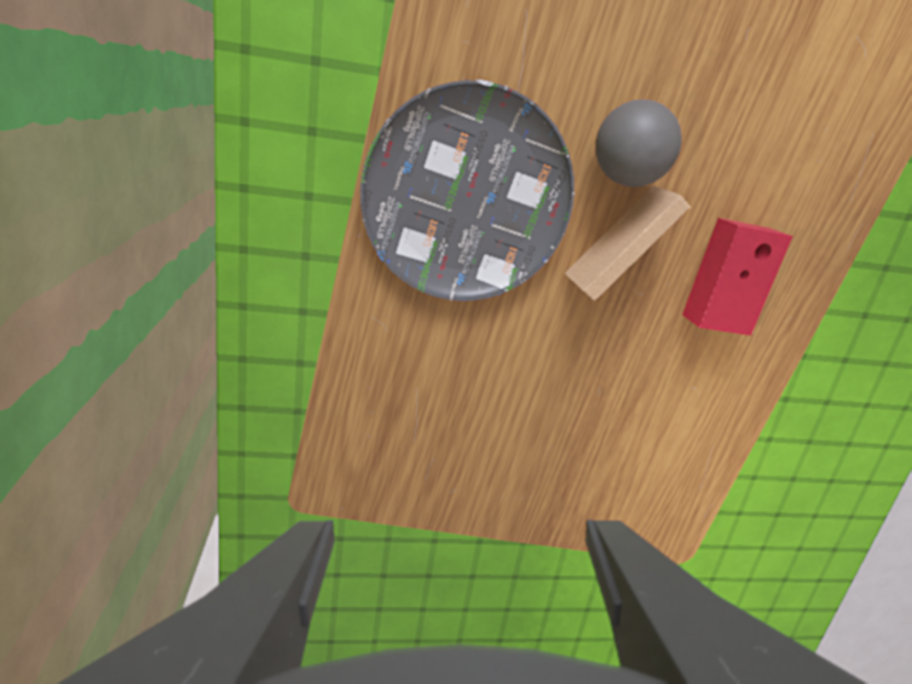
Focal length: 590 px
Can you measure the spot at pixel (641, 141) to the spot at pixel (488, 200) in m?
0.112
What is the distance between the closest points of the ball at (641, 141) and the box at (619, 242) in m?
0.015
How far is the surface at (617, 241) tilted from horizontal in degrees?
90
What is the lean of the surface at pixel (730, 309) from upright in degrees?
90
